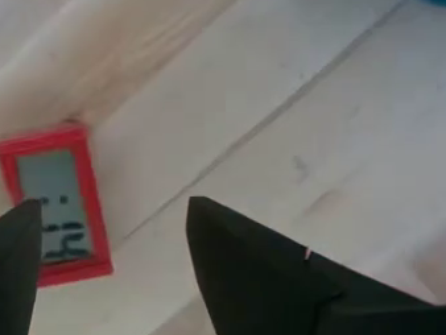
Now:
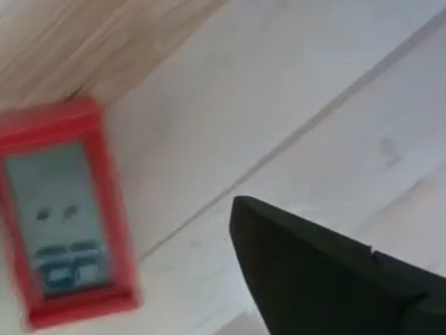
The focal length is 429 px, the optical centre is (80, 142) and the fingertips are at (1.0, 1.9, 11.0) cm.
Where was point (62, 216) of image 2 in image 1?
[57, 203]
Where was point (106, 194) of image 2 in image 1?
[88, 188]
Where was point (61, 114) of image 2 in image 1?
[57, 130]
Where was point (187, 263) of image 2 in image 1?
[152, 246]
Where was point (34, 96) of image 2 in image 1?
[41, 119]
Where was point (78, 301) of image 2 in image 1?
[67, 267]
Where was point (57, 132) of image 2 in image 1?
[53, 142]
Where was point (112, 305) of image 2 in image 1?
[91, 271]
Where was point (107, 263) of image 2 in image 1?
[87, 239]
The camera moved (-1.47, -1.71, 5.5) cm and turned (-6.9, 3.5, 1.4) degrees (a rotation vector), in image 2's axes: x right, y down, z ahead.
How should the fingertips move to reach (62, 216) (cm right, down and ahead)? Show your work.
In image 1: (57, 203)
Lens distortion: small
Without the rotation = (57, 203) rotated by (6.9, -3.5, -1.4) degrees = (32, 152)
Shift in y = 152 - 216 = -64 px
Pixels from centre = 152 - 142 = 10 px
Depth = (focal length * move down - pixels from centre * move ahead) / shift = (429 * (-1.71) - 10 * 5.5) / (-64) = (-733.59 - 55) / (-64) = -788.59 / (-64) = 12.3 cm
Right of the camera = (x - centre x) * depth / focal length = (62 - 80) * 12.3 / 429 = -0.5 cm
Down from the camera = (y - centre y) * depth / focal length = (216 - 142) * 12.3 / 429 = 2.1 cm
From the fingertips = (right, down, depth) - fingertips = (-0.5, 2.1, 12.3) - (1.0, 1.9, 11.0) = (-1.5, 0.2, 1.3) cm
If I closed now, would that point be between the fingertips? maybe
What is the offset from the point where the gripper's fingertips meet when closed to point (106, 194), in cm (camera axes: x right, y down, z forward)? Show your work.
In image 1: (88, 188)
Lens distortion: small
Without the rotation = (88, 188) rotated by (6.9, -3.5, -1.4) degrees = (62, 136)
Shift in y = 136 - 194 = -58 px
Pixels from centre = 136 - 142 = -6 px
Depth = (focal length * move down - pixels from centre * move ahead) / shift = (429 * (-1.71) - (-6) * 5.5) / (-58) = (-733.59 - (-33)) / (-58) = -700.59 / (-58) = 12.1 cm
Right of the camera = (x - centre x) * depth / focal length = (106 - 80) * 12.1 / 429 = 0.7 cm
Down from the camera = (y - centre y) * depth / focal length = (194 - 142) * 12.1 / 429 = 1.5 cm
From the fingertips = (right, down, depth) - fingertips = (0.7, 1.5, 12.1) - (1.0, 1.9, 11.0) = (-0.3, -0.4, 1.1) cm
If I closed now, would that point be between the fingertips? maybe
